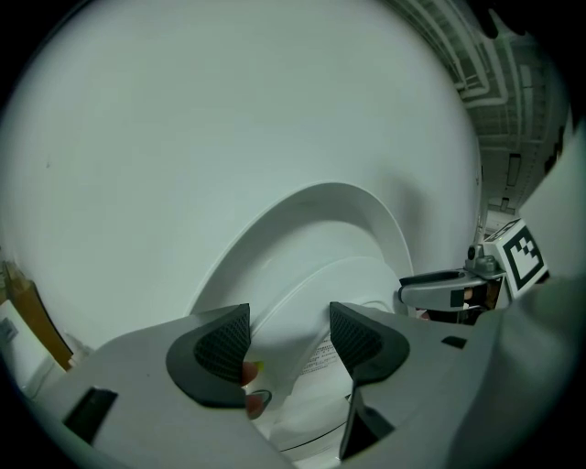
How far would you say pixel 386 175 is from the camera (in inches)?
10.20

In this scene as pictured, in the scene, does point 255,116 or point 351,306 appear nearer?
point 351,306

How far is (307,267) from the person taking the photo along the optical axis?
16.7 centimetres

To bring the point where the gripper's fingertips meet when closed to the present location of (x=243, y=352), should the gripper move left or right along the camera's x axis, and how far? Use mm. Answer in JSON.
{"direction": "left", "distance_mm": 40}

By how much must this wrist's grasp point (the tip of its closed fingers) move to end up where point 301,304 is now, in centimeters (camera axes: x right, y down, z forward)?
(0.0, -0.3, -1.7)

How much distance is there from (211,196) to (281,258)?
0.348ft

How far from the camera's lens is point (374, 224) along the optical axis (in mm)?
199

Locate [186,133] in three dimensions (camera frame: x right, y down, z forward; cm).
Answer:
(-13.5, -13.2, 12.8)

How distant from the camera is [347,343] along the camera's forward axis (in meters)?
0.067

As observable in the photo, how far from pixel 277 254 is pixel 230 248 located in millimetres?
66

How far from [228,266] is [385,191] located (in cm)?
33.2

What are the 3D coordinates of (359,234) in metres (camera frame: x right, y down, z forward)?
(0.108, -0.001, 0.205)

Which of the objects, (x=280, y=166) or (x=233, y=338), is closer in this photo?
(x=233, y=338)

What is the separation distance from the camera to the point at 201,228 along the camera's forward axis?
0.136 meters

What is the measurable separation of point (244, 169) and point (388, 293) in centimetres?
21.6

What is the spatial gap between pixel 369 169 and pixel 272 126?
0.199 m

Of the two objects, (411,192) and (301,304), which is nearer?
(301,304)

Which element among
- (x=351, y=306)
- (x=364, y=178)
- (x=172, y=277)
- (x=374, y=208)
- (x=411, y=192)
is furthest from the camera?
(x=411, y=192)

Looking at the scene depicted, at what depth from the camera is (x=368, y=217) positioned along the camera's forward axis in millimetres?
191

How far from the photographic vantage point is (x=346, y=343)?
6.8 cm

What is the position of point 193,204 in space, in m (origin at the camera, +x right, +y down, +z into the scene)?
(-0.108, -0.034, 0.132)

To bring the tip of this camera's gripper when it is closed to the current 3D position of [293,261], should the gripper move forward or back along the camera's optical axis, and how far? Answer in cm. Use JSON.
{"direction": "forward", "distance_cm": 4.9}

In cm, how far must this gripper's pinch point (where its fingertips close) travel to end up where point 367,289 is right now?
6.3

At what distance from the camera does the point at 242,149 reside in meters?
0.152

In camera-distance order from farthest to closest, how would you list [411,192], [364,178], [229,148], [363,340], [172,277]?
[411,192] > [364,178] > [229,148] > [172,277] > [363,340]

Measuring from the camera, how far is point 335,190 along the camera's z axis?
14.4 cm

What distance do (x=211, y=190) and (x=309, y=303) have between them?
15.1cm
